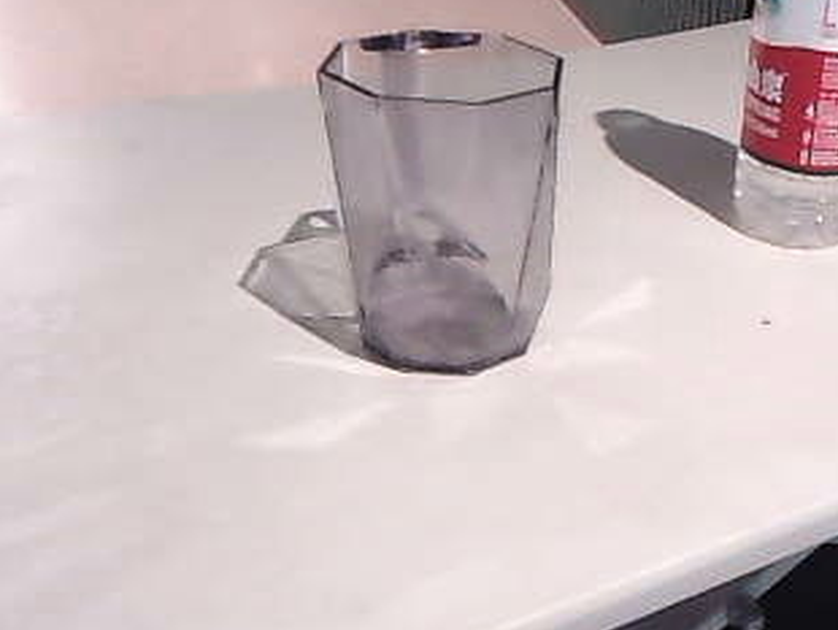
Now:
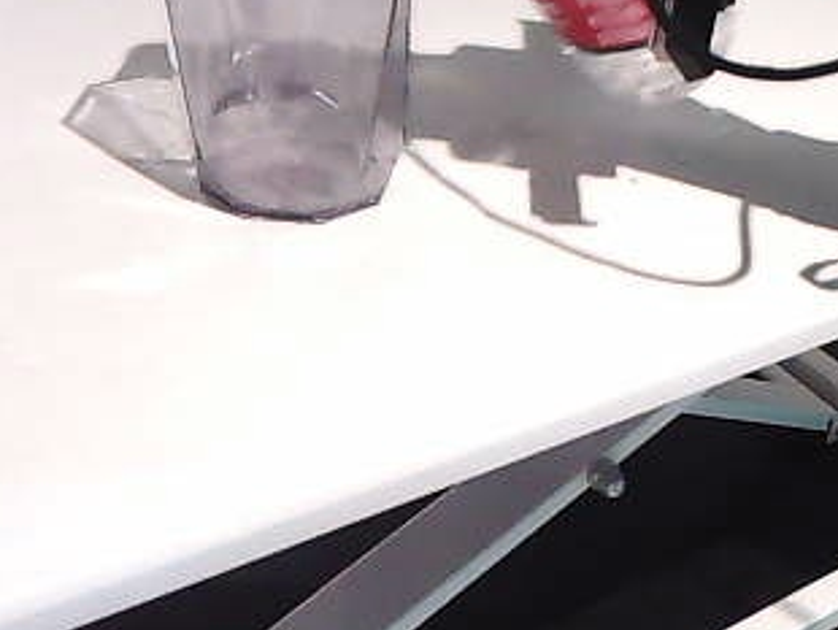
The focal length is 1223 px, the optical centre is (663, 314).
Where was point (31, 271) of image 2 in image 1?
[212, 428]
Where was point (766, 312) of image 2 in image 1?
out of view
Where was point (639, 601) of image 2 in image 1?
out of view
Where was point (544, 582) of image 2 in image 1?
out of view
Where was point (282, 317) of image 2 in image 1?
[439, 468]
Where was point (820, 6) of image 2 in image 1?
out of view
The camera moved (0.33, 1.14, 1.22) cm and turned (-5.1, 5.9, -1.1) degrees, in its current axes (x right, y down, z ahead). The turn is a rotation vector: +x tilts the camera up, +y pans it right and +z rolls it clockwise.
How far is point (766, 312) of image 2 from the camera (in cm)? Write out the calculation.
Same point in image 1: out of view, so can't triangulate
Depth by eye ≈ 40.0 cm
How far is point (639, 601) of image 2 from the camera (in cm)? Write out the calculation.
Same point in image 1: out of view, so can't triangulate
Depth by eye ≈ 63.5 cm
